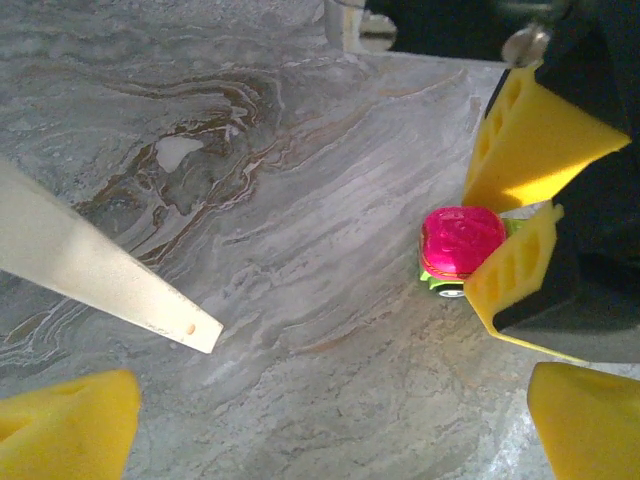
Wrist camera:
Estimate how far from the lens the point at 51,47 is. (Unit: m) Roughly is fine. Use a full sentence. The estimated depth of the point at 51,47 from the camera is 0.20 metres.
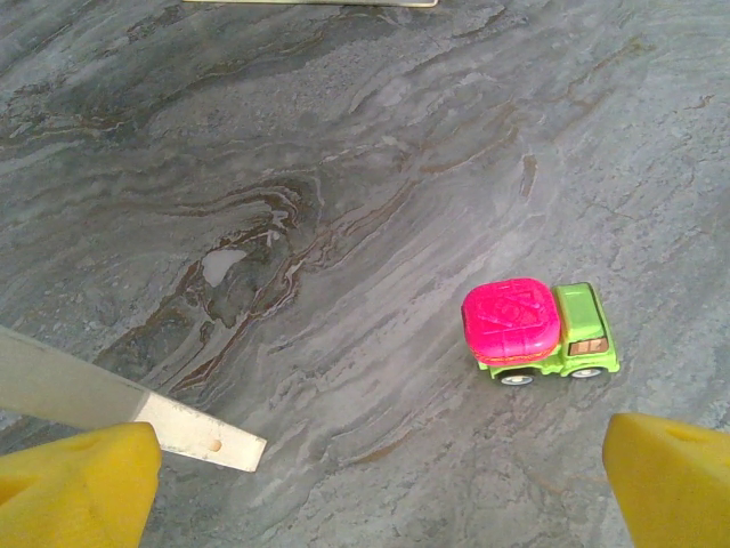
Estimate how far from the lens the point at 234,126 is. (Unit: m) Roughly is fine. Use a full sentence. The estimated depth of the point at 234,126 from the camera is 0.26 metres.
